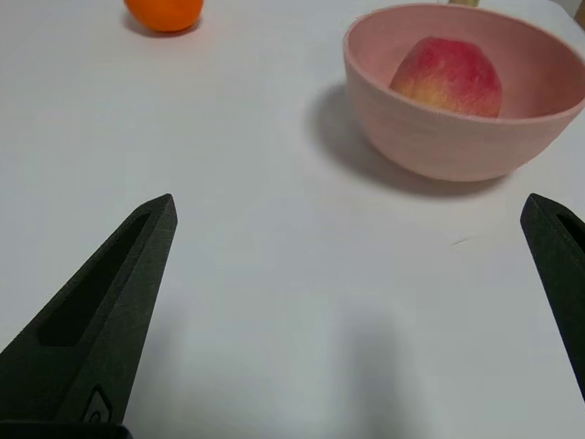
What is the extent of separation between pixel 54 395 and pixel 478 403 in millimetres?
187

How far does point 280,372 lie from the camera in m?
0.208

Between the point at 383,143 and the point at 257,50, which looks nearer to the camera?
the point at 383,143

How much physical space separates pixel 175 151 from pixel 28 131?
0.109 m

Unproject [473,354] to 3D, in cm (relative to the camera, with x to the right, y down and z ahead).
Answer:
(8.8, 6.6, 21.7)

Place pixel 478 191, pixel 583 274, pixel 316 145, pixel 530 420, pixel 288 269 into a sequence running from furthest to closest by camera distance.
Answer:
pixel 316 145 > pixel 478 191 > pixel 288 269 > pixel 530 420 > pixel 583 274

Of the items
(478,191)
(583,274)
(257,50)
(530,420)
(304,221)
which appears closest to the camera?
(583,274)

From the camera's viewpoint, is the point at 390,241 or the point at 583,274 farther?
the point at 390,241

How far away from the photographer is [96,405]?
76mm

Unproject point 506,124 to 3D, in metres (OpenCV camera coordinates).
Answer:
(0.107, -0.047, 0.224)

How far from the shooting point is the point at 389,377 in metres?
0.208

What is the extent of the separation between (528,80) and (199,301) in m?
0.265

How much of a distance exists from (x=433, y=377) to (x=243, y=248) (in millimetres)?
122

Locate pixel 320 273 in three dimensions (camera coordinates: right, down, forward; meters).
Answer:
(0.016, 0.030, 0.249)

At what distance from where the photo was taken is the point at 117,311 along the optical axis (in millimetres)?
86

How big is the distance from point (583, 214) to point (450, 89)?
12.3 cm

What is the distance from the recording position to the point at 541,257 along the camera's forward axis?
4.25 inches

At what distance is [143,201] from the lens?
0.284 m

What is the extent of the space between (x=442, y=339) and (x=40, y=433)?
19.8cm

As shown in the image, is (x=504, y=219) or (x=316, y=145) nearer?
(x=504, y=219)

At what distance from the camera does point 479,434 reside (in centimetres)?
19.0

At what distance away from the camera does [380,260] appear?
0.256m

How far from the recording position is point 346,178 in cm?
30.4
